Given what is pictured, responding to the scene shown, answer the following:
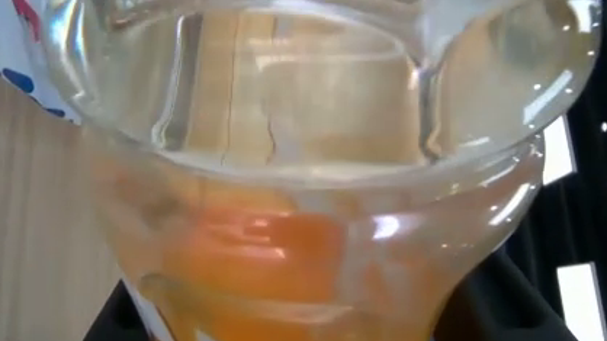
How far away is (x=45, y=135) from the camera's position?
19.2 cm

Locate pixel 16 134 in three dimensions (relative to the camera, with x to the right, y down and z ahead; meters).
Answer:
(-0.105, -0.013, 0.172)

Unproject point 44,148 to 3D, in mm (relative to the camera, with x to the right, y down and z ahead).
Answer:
(-105, -9, 190)

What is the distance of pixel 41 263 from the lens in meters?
0.18

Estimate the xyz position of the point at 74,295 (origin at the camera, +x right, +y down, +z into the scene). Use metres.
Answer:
(-0.103, 0.056, 0.207)

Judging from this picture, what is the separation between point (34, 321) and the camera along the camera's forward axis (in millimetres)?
173

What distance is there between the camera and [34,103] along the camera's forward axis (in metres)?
0.18

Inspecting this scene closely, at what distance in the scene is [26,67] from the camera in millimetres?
134

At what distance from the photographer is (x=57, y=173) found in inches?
7.84

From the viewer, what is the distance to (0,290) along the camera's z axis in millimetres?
155

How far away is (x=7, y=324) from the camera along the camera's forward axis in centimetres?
15.7

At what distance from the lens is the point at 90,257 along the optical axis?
0.23 meters
